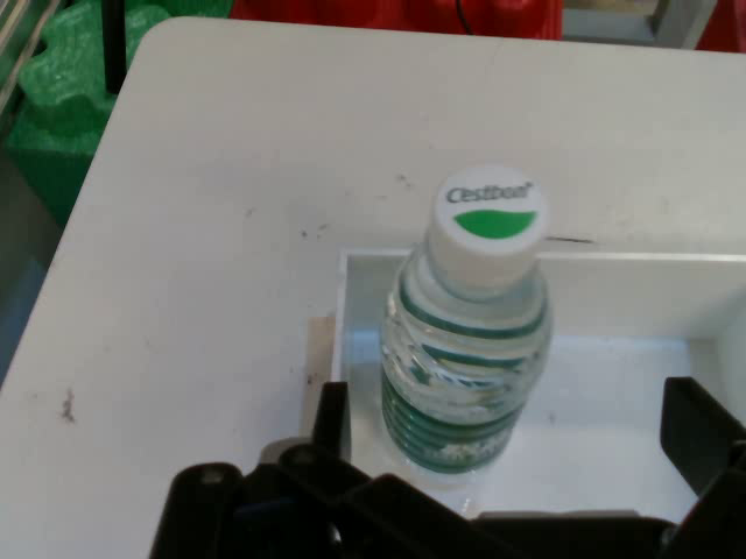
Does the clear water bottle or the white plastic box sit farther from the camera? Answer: The white plastic box
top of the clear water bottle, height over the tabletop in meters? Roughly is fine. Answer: About 0.19m
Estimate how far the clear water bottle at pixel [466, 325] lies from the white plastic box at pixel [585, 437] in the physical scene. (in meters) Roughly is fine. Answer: About 0.16m
